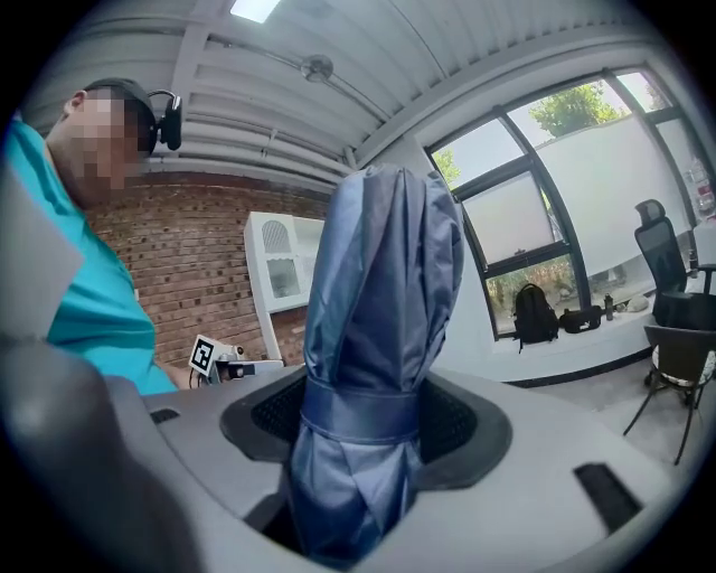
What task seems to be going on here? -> Picking up or moving a folded umbrella
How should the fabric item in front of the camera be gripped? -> Gently, around its strap
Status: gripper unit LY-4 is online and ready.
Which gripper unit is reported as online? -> The gripper unit reported as online is LY-4.
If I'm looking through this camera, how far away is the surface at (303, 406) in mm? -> Maybe 75 millimeters.
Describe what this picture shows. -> A folded blue umbrella stands close to the camera between dark gripper pads, with a person in a turquoise shirt on the left and a room with a brick wall, white cabinet, windows and chairs behind.
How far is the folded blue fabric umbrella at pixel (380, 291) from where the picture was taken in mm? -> Somewhere near 68 millimeters.
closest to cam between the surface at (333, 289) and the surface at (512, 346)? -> Should be the surface at (333, 289).
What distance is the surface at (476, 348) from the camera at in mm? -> Roughly 1306 millimeters.
